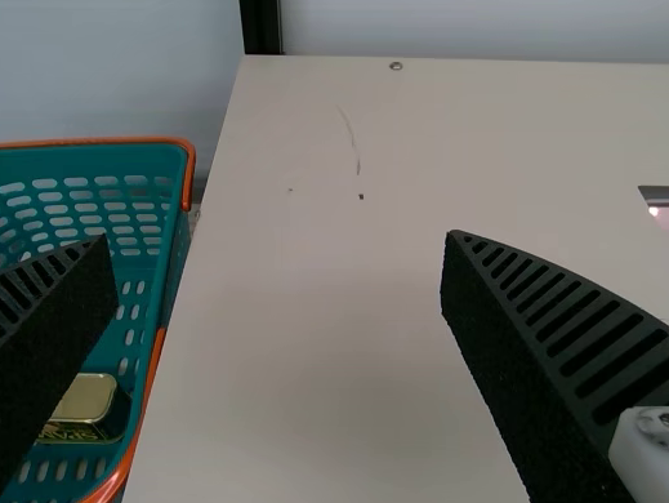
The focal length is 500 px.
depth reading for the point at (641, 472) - 6.3 cm
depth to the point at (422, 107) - 48.9 cm
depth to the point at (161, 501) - 25.7 cm
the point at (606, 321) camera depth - 8.8 cm
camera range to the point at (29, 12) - 55.1 cm
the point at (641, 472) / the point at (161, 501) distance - 25.3 cm
